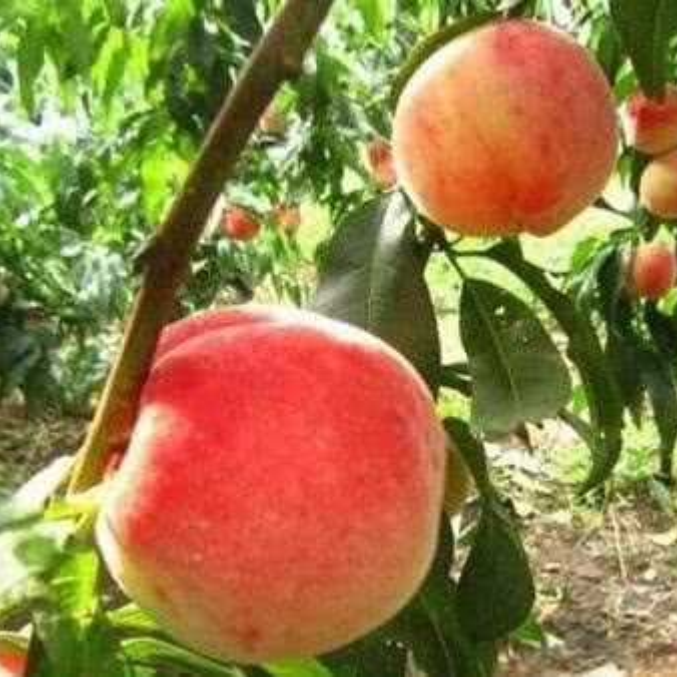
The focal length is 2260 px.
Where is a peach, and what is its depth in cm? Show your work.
Position in the image: (273, 483)
Opposite edges: (217, 655), (333, 323)
Apparent size = √((333 − 217)² + (655 − 323)²) = 352 px
Actual size ≈ 8.6 cm
Distance from the camera = focal length × actual size / apparent size = 2260 × 8.6 / 352 = 55.2 cm
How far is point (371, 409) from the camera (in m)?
0.561
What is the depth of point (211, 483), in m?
0.543
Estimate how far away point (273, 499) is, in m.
0.541
